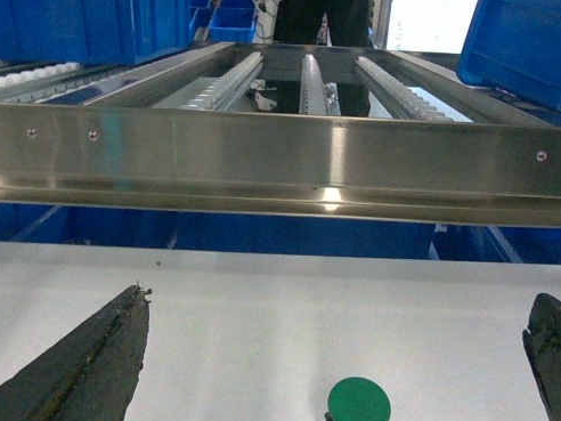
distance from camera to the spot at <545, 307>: 4 inches
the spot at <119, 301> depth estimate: 4 inches
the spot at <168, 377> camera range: 15 inches
